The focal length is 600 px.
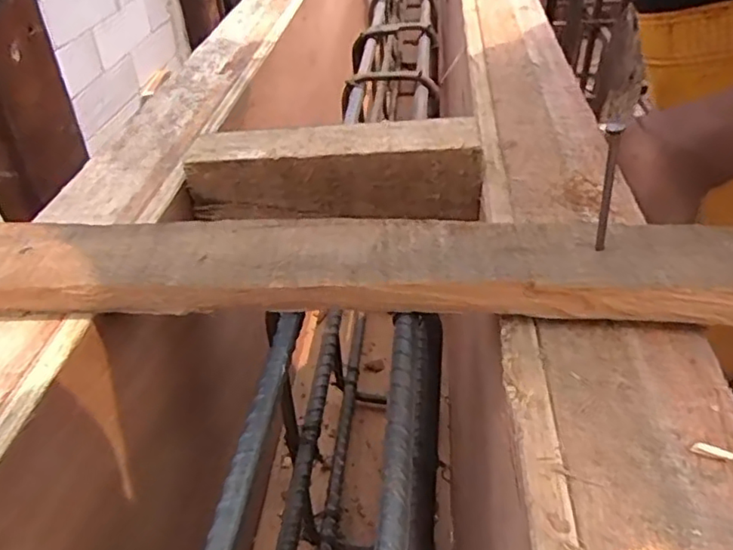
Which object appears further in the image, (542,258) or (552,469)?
(542,258)

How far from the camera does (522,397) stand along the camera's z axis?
19.6 centimetres

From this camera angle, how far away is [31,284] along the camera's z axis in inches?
8.58

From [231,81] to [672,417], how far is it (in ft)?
1.14

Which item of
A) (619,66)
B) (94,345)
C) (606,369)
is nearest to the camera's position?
(606,369)

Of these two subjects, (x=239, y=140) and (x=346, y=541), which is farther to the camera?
(x=346, y=541)

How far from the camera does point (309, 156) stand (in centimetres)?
29.6

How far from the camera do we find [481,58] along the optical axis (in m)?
0.44

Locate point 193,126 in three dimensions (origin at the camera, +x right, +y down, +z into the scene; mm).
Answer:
(-106, -91, 361)

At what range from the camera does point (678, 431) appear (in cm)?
18.4

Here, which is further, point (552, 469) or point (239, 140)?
point (239, 140)

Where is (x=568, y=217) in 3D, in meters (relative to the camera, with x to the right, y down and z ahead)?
(0.089, -0.026, 0.272)

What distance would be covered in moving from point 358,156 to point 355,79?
0.27 meters

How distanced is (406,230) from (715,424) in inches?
4.57

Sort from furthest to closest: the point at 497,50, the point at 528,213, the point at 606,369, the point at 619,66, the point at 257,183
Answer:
1. the point at 619,66
2. the point at 497,50
3. the point at 257,183
4. the point at 528,213
5. the point at 606,369

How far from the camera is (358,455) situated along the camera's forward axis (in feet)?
1.73

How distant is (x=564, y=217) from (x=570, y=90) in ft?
0.48

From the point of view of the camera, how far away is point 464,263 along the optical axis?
21.3 cm

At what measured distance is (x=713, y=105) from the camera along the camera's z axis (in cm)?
29.7

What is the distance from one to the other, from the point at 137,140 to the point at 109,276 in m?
0.16

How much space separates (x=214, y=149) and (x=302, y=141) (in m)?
0.05

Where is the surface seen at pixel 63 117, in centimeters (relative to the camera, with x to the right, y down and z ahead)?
(-24.8, -12.9, 47.7)

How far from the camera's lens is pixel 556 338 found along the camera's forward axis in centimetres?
21.4
